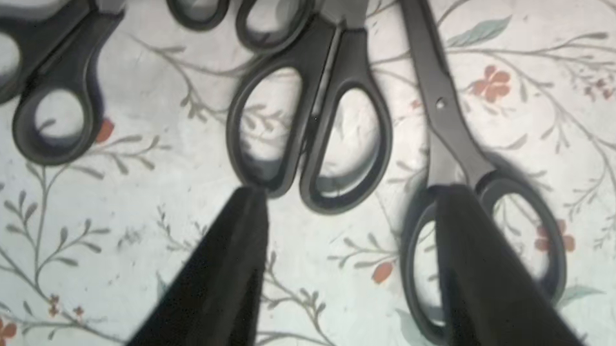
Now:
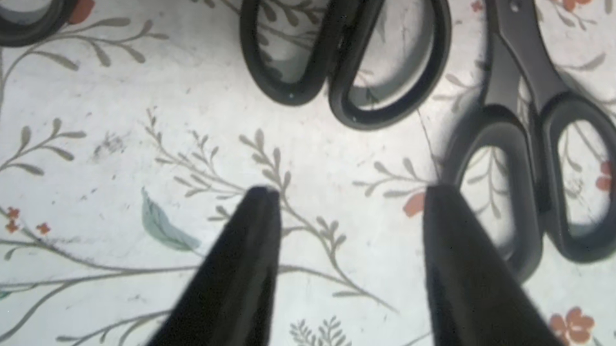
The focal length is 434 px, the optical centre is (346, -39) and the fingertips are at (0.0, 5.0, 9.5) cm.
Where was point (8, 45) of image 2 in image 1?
[49, 164]
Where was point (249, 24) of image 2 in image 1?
[234, 133]
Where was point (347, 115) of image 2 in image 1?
[315, 202]
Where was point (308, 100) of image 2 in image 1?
[285, 190]
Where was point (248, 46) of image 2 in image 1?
[233, 150]
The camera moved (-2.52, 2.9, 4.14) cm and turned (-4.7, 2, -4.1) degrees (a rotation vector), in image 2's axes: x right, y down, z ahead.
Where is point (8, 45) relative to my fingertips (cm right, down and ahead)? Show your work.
Match in image 1: (49, 164)
Lens distortion: small, but non-square pixels can throw off triangulation
Depth: about 13.2 cm
Right of the camera: about -10.3 cm
Down from the camera: about 2.4 cm
From the fingertips = (right, down, depth) - fingertips = (-10.3, 2.4, 13.2) - (0.0, 5.0, 9.5) = (-10.3, -2.6, 3.7) cm
Would closing now pinch that exact spot? no
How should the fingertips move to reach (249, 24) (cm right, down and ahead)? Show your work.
Match in image 1: (234, 133)
Lens distortion: small, but non-square pixels can throw off triangulation
Depth: about 13.7 cm
Right of the camera = (x - centre x) * depth / focal length = (249 - 346) * 13.7 / 434 = -3.1 cm
Down from the camera = (y - centre y) * depth / focal length = (24 - (-39)) * 13.7 / 434 = 2.0 cm
From the fingertips = (right, down, depth) - fingertips = (-3.1, 2.0, 13.7) - (0.0, 5.0, 9.5) = (-3.1, -3.0, 4.2) cm
Would closing now pinch that exact spot? no
